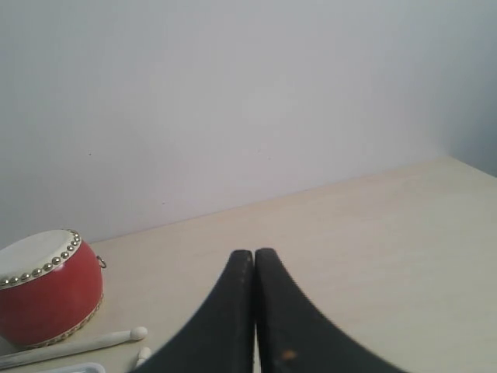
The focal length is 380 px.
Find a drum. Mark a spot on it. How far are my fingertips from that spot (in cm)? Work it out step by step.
Where the fingertips would meet: pixel (252, 279), depth ≈ 12.0 cm
Drum: pixel (46, 287), depth ≈ 44.4 cm
Forward = object depth - fingertip depth = 44.4 - 12.0 = 32.4 cm
Right of the fingertips ≈ -23.2 cm
Down from the fingertips ≈ 10.0 cm
Total distance = √(forward² + right² + down²) = √(32.4² + (-23.2)² + 10.0²) = 41.1 cm
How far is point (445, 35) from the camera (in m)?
0.625
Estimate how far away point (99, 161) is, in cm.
64.0
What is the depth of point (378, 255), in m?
0.490
